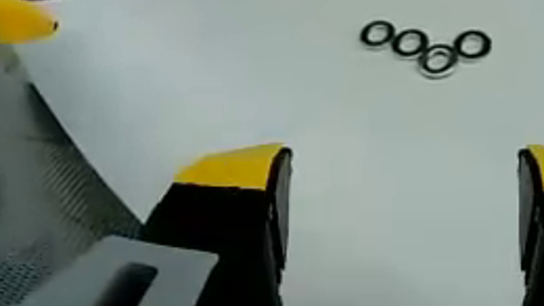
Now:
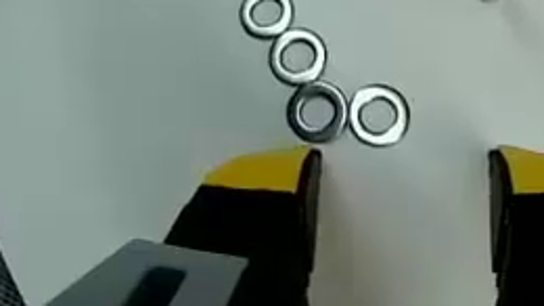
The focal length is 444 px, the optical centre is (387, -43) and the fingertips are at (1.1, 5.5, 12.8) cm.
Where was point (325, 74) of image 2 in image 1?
[429, 41]
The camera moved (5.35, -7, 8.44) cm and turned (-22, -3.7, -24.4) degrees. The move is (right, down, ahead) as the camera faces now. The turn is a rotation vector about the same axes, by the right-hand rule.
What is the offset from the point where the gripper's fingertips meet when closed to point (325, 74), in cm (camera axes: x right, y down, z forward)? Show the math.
Same point in image 1: (429, 41)
Lens distortion: small
Corrected for the turn = (429, 41) rotated by (22, 3.7, 24.4) degrees = (455, -110)
Parallax in y = -110 - 74 = -184 px
Pixels from centre = -110 - (-43) = -67 px
Depth = (focal length * move down - pixels from centre * move ahead) / parallax = (444 * (-7) - (-67) * 8.44) / (-184) = (-3108 - (-565.48)) / (-184) = -2542.52 / (-184) = 13.8 cm
Right of the camera = (x - centre x) * depth / focal length = (325 - 387) * 13.8 / 444 = -1.9 cm
Down from the camera = (y - centre y) * depth / focal length = (74 - (-43)) * 13.8 / 444 = 3.6 cm
Offset = (right, down, depth) - fingertips = (-1.9, 3.6, 13.8) - (1.1, 5.5, 12.8) = (-3.0, -1.9, 1.0) cm
Between the fingers? maybe
